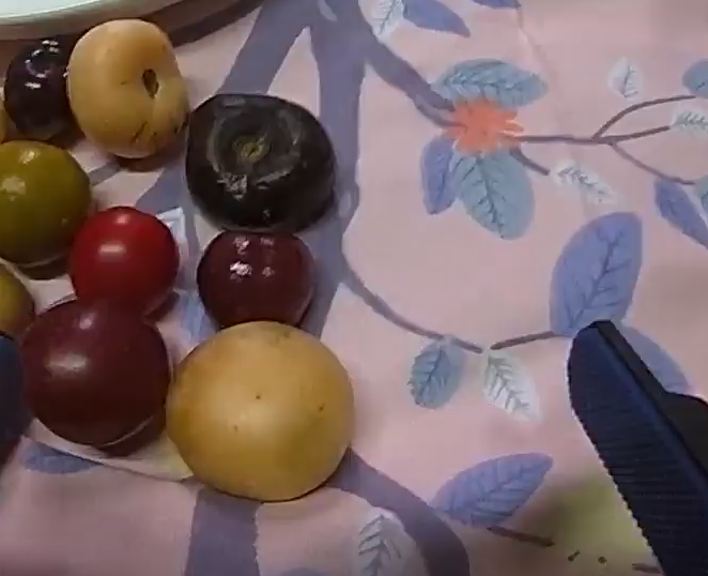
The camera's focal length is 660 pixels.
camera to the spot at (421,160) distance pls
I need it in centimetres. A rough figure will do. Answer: 22 centimetres
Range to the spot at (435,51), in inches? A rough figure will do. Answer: 10 inches
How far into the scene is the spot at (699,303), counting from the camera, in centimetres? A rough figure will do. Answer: 19 centimetres
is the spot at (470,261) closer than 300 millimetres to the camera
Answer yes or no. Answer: Yes
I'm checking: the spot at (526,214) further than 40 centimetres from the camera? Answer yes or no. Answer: No
